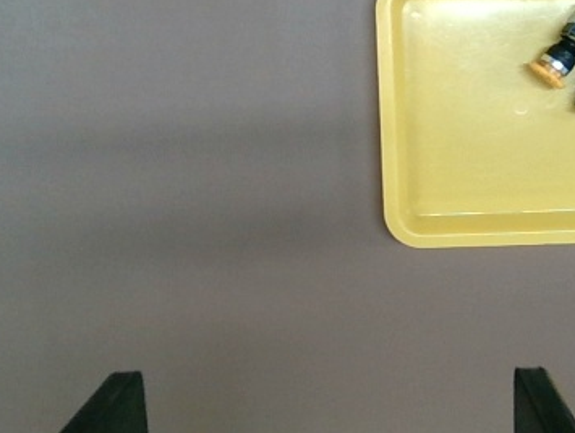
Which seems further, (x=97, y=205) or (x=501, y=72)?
(x=97, y=205)

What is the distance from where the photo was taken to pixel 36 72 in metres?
0.645

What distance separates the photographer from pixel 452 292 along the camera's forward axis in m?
0.643

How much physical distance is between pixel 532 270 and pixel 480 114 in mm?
170

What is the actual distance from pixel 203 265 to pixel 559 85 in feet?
1.309

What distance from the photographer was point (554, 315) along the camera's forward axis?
0.633m

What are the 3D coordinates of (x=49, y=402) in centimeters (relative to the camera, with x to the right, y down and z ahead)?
(-25.9, 20.3, 75.3)

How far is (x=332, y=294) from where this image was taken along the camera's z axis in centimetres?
66.4

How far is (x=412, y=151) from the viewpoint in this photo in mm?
608

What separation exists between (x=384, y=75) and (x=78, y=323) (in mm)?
422

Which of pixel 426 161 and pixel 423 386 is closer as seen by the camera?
pixel 426 161

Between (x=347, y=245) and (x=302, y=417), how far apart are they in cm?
20.4

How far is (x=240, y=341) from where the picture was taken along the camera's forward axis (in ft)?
2.284

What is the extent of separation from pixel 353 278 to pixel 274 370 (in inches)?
5.39

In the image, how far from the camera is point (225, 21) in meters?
0.600

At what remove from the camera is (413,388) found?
68.1 centimetres

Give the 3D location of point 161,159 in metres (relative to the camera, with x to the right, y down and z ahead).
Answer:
(-0.125, -0.058, 0.652)

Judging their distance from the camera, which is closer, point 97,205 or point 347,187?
point 347,187

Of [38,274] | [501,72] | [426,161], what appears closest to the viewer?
[501,72]

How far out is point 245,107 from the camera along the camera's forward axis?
2.041 ft

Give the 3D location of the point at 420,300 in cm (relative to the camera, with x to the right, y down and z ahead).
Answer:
(13.9, 8.7, 65.1)

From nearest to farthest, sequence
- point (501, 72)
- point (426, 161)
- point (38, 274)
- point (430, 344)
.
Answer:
point (501, 72)
point (426, 161)
point (430, 344)
point (38, 274)

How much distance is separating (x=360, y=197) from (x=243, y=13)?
21.2 cm
